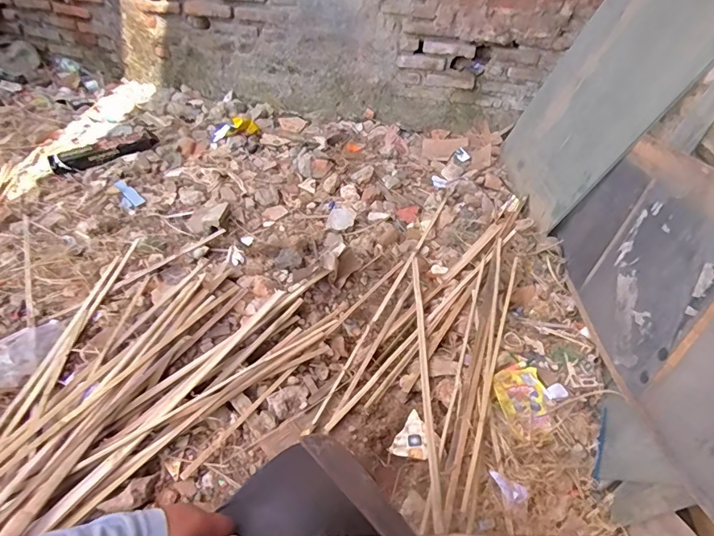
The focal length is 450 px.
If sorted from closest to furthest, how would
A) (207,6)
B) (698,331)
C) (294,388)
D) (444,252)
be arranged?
(698,331) → (294,388) → (444,252) → (207,6)

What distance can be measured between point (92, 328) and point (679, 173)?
138.0 centimetres

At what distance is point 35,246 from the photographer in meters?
1.257

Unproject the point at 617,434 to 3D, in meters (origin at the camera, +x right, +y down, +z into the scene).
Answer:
(0.528, 0.339, 0.908)

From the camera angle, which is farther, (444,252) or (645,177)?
(444,252)

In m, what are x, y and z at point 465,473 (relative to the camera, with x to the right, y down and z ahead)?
(0.213, 0.404, 0.875)

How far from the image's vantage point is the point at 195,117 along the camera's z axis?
206.0cm

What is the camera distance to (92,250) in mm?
1282

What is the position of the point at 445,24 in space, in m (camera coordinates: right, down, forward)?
(0.352, -0.969, 1.807)

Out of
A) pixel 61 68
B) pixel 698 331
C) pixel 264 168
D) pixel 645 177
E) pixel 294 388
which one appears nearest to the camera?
pixel 698 331

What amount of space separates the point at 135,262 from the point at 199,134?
84.3 centimetres

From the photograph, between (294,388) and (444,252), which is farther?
(444,252)

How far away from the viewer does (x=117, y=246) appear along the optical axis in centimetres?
132.5

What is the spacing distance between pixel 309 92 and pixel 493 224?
42.94 inches

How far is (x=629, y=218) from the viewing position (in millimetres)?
1108

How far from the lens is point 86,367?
970 millimetres

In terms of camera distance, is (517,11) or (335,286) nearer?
(335,286)

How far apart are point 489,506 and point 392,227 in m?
0.898

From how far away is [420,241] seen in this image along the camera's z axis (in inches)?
57.83

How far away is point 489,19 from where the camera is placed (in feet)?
5.802

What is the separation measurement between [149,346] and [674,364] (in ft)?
3.459

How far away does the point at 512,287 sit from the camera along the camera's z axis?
1.293 metres

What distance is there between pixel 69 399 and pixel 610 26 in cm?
183.6
